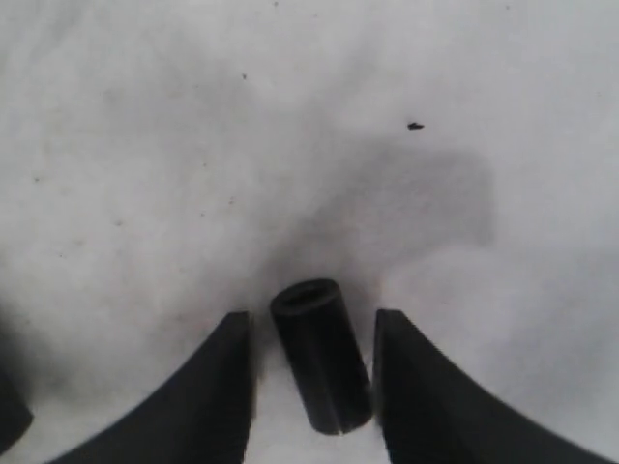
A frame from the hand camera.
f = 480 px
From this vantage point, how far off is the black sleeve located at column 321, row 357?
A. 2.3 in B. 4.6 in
B.
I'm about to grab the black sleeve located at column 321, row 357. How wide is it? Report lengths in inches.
0.7 in
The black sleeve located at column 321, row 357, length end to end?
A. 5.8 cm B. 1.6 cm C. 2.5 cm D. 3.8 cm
D.
